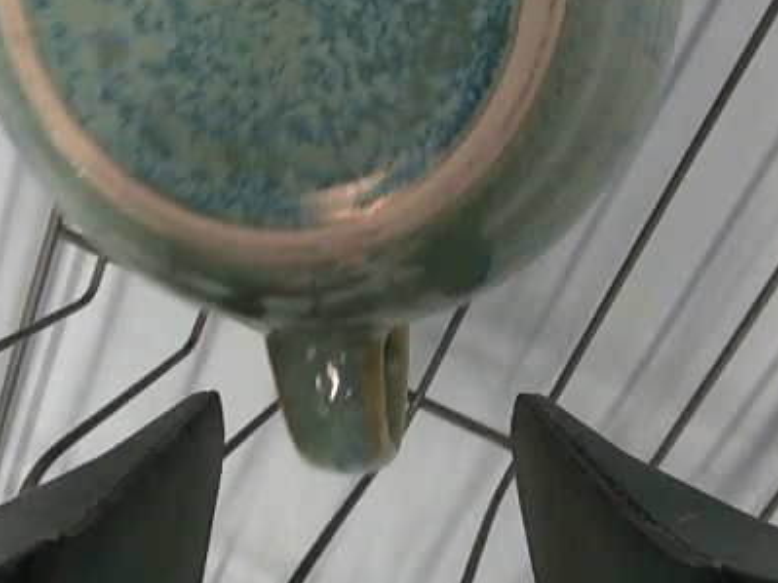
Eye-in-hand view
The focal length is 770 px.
Question: Is the green speckled cup past the 0.043 metres mark from the gripper's fingertips when measured in a straight line?
Answer: yes

Question: which way does the green speckled cup move in the image to get to the small handle, up or down?
Answer: down

